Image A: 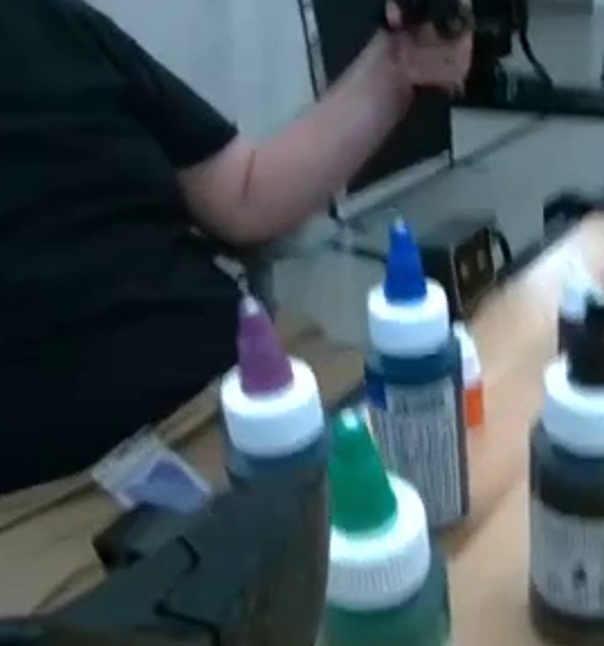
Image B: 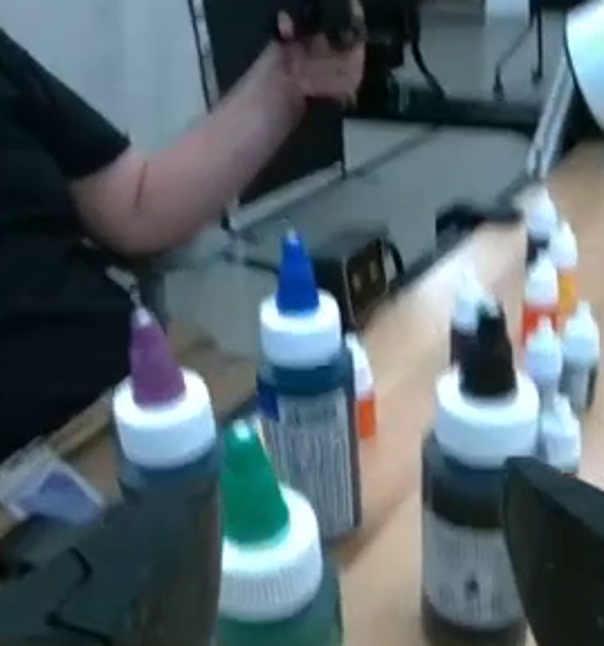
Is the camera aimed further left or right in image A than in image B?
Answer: left
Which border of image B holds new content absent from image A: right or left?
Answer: right
